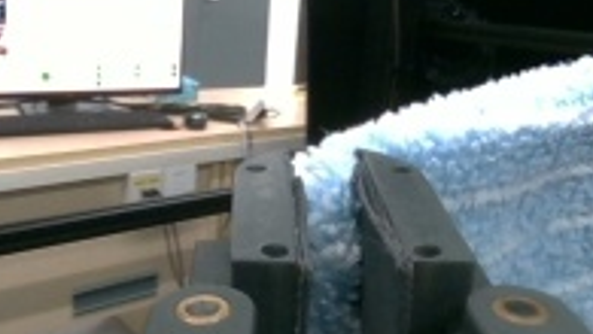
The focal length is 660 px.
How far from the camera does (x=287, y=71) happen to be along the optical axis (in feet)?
17.114

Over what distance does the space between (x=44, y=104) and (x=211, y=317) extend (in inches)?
66.37

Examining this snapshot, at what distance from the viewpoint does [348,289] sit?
10.2 cm

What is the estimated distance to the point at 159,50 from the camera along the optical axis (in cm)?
174.7

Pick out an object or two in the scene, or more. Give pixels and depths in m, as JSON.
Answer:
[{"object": "blue towel", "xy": [585, 217], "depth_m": 0.163}]

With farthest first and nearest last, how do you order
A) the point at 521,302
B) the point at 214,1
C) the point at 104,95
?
the point at 214,1
the point at 104,95
the point at 521,302

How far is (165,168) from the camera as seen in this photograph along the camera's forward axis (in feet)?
4.779

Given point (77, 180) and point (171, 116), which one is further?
point (171, 116)

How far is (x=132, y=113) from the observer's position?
162.5 centimetres

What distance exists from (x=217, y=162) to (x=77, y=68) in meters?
0.444

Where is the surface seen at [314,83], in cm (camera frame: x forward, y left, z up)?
(136.4, -3.5, 17.2)

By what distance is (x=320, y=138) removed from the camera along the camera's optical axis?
1411 millimetres

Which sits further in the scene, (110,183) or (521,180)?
(110,183)

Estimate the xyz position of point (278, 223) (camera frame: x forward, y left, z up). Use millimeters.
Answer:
(90, 3, -8)

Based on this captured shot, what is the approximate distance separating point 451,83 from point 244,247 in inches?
54.60

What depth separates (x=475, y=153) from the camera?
0.430 ft

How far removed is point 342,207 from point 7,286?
4.555 ft

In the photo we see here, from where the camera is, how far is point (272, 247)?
0.085 meters
